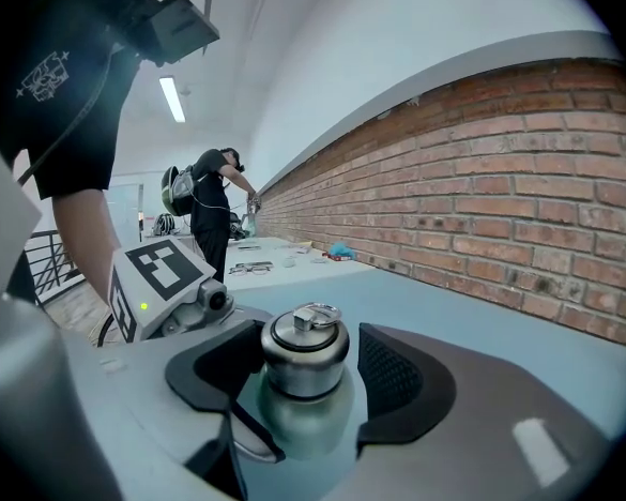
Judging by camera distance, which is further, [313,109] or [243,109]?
[243,109]

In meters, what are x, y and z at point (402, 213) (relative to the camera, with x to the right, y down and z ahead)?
(0.336, -0.138, 0.553)

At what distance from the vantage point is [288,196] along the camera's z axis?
1.593 m

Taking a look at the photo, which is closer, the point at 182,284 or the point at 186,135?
the point at 182,284

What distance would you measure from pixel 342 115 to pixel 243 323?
0.832m

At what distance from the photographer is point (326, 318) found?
0.277 feet

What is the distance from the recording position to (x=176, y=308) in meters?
0.101

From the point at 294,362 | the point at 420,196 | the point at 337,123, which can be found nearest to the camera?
the point at 294,362

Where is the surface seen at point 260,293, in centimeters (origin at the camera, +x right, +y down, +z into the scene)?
(-14.3, 11.9, 42.1)

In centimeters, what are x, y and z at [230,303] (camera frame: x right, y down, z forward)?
(-8.3, 5.4, 14.7)

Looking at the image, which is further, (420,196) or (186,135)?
(186,135)

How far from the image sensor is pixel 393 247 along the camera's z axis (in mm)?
600

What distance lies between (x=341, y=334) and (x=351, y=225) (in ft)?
2.530

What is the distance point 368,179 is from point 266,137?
181.3 cm

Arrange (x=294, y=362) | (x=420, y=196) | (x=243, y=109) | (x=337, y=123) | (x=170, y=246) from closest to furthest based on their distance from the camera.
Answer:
(x=294, y=362) → (x=170, y=246) → (x=420, y=196) → (x=337, y=123) → (x=243, y=109)

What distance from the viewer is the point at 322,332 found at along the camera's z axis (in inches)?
3.09

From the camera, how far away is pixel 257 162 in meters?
2.360

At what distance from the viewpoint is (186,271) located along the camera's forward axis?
12.0 centimetres

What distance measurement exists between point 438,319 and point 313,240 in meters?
0.961

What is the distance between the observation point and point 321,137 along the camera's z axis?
2.523ft

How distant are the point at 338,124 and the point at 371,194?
366 millimetres

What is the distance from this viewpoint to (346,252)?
0.800 metres

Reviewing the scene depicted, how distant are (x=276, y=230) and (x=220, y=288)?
194.9 cm
